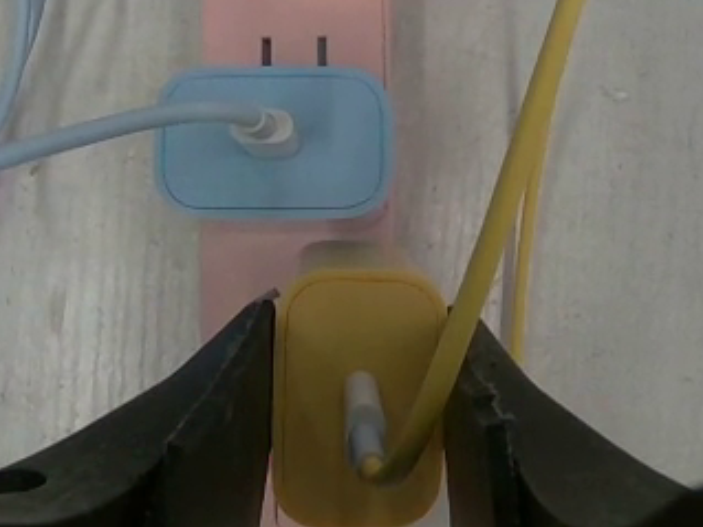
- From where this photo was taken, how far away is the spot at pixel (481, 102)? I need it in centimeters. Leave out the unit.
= 22
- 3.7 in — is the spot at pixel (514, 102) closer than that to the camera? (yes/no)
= No
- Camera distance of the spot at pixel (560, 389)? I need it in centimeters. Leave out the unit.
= 22
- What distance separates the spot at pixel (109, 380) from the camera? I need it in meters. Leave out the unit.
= 0.22
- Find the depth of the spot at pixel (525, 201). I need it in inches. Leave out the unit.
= 9
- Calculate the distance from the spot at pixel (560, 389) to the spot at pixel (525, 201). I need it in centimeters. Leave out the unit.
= 5
